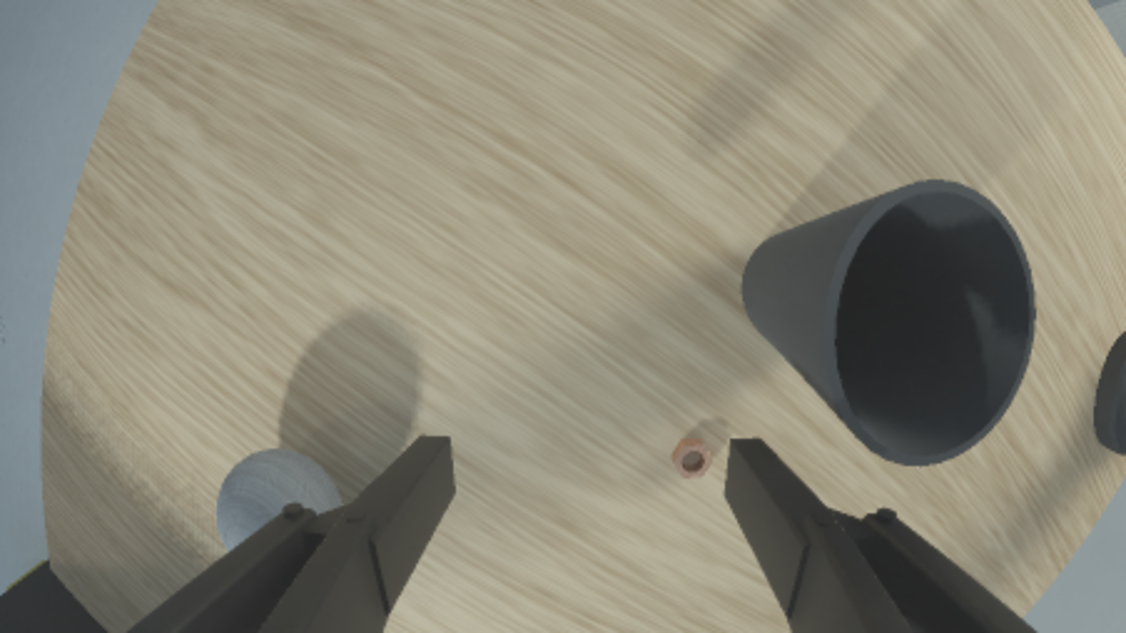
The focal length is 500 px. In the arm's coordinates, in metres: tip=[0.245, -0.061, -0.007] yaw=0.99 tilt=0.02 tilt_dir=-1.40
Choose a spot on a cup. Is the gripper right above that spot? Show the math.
Cup: pixel (903, 315)
Where the gripper would land: (593, 391)
Error right in the image ≈ 0.118 m
Error up in the image ≈ 0.044 m
Image right, in the arm's axes = (cos(yaw), sin(yaw)) = (cos(0.99), sin(0.99)) = (0.549, 0.836)
Image up, in the arm's axes = (-sin(yaw), cos(yaw)) = (-0.836, 0.549)
Move = error right × image right + error up × image up = 0.118 × (0.549, 0.836) + 0.044 × (-0.836, 0.549) = (0.028, 0.123) m
New position = tip + move = (0.245, -0.061) + (0.028, 0.123) = (0.273, 0.062) m
Length of the move = √(0.028² + 0.123²) = 0.126 m
Lined up (within 0.02 m)? 0.126 ≥ 0.02, so no
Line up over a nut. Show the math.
Nut: pixel (691, 469)
Where the gripper would land: (593, 391)
Error right in the image ≈ 0.045 m
Error up in the image ≈ -0.036 m
Image right, in the arm's axes = (cos(yaw), sin(yaw)) = (cos(0.99), sin(0.99)) = (0.549, 0.836)
Image up, in the arm's axes = (-sin(yaw), cos(yaw)) = (-0.836, 0.549)
Move = error right × image right + error up × image up = 0.045 × (0.549, 0.836) + (-0.036) × (-0.836, 0.549) = (0.055, 0.018) m
New position = tip + move = (0.245, -0.061) + (0.055, 0.018) = (0.300, -0.043) m
Length of the move = √(0.055² + 0.018²) = 0.058 m
Lined up before moving (within 0.02 m)? 0.058 ≥ 0.02, so no
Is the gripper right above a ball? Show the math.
Ball: pixel (267, 492)
Where the gripper would land: (593, 391)
Error right in the image ≈ -0.139 m
Error up in the image ≈ -0.032 m
Image right, in the arm's axes = (cos(yaw), sin(yaw)) = (cos(0.99), sin(0.99)) = (0.549, 0.836)
Image up, in the arm's axes = (-sin(yaw), cos(yaw)) = (-0.836, 0.549)
Move = error right × image right + error up × image up = -0.139 × (0.549, 0.836) + (-0.032) × (-0.836, 0.549) = (-0.050, -0.134) m
New position = tip + move = (0.245, -0.061) + (-0.050, -0.134) = (0.195, -0.195) m
Length of the move = √((-0.050)² + (-0.134)²) = 0.143 m
Lined up (within 0.02 m)? 0.143 ≥ 0.02, so no
